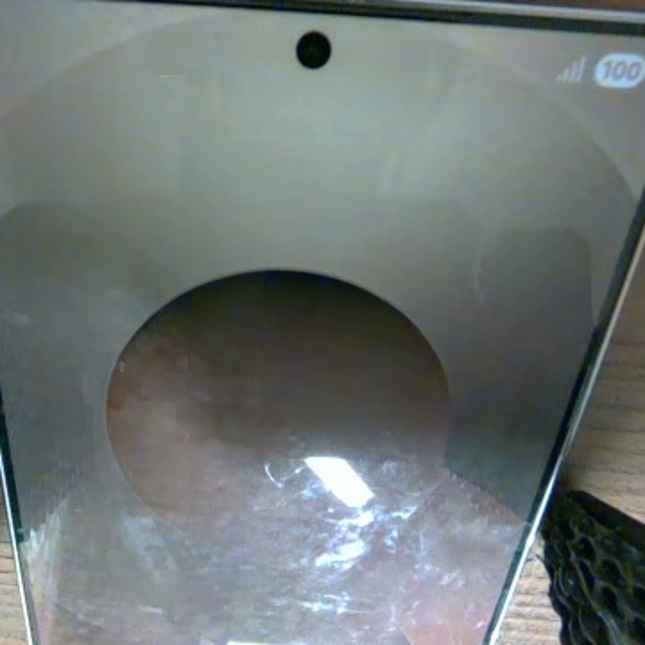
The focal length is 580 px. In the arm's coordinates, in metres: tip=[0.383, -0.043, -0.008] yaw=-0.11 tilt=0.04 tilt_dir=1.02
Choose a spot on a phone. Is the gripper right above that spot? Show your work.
Phone: pixel (309, 197)
Spot straight below the gripper: (246, 529)
Gap right in the image: about 0.007 m
Gap up in the image: about 0.055 m
Image right, in the arm's axes = (cos(yaw), sin(yaw)) = (cos(-0.11), sin(-0.11)) = (0.994, -0.110)
Image up, in the arm's axes = (-sin(yaw), cos(yaw)) = (0.110, 0.994)
Move = gap right * image right + gap up * image up = 0.007 * (0.994, -0.110) + 0.055 * (0.110, 0.994) = (0.013, 0.054) m
New position = tip + move = (0.383, -0.043) + (0.013, 0.054) = (0.396, 0.011) m
Length of the move = sqrt(0.013^2 + 0.054^2) = 0.056 m
Lined up (within 0.02 m)? 0.056 >= 0.02, so no
